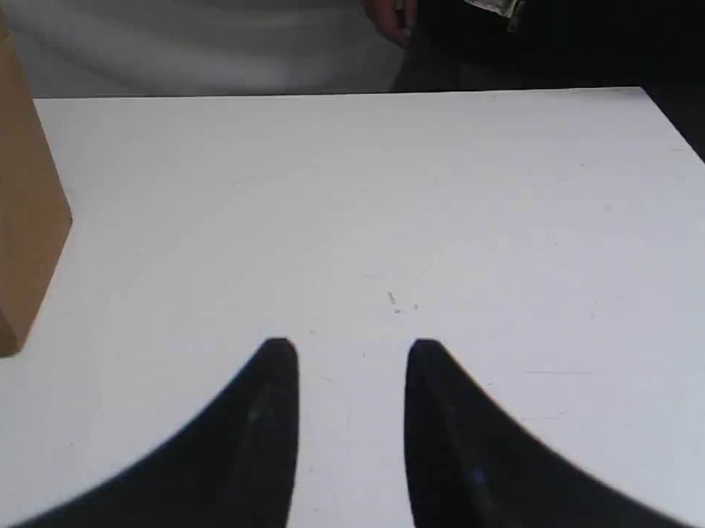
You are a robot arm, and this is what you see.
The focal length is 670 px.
Question: Compute the norm of the vector from point [400, 180] to point [652, 84].
A) 65.4 centimeters
B) 127.5 centimeters
C) 33.5 centimeters
Answer: C) 33.5 centimeters

Question: i need the depth for point [3, 152]
A) 57.8 centimeters
B) 99.9 centimeters
C) 33.5 centimeters
D) 172.5 centimeters
Answer: C) 33.5 centimeters

Question: What's the distance to point [112, 348] from the camera position?
A) 23.8 centimeters
B) 33.6 centimeters
C) 16.8 centimeters
Answer: B) 33.6 centimeters

Question: Looking at this photo, what's the depth of point [335, 178]?
A) 78.2 centimeters
B) 130.4 centimeters
C) 46.9 centimeters
D) 28.2 centimeters
Answer: C) 46.9 centimeters

Question: Would point [400, 180] be more than 30 centimeters from the camera in this shot?
A) No
B) Yes
Answer: B) Yes

